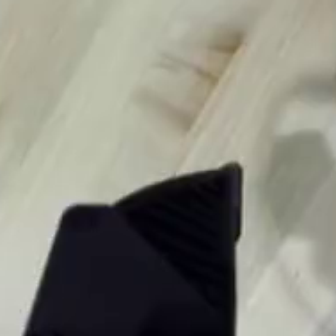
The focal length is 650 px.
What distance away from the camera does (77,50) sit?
17.14 inches

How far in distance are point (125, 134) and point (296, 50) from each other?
4.90 inches

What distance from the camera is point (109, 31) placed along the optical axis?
16.77 inches

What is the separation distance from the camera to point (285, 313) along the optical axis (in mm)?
407

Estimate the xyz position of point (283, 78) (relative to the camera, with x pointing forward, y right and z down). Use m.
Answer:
(0.390, 0.071, -0.055)

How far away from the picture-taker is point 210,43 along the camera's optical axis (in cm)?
40.4

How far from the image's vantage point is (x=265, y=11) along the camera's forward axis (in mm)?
389

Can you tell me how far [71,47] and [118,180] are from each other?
94 mm

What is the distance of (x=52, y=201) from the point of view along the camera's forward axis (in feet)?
1.49

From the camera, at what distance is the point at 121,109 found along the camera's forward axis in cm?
42.9

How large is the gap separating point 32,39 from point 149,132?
4.08 inches

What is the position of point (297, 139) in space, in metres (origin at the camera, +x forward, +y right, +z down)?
(0.392, 0.080, -0.017)

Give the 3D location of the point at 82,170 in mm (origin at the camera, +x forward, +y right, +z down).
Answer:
(443, -56, 1)

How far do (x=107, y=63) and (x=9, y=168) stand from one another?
0.10 m

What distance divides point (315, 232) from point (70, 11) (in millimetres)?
215

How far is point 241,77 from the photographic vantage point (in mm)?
399

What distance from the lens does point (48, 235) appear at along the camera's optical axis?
0.46 m
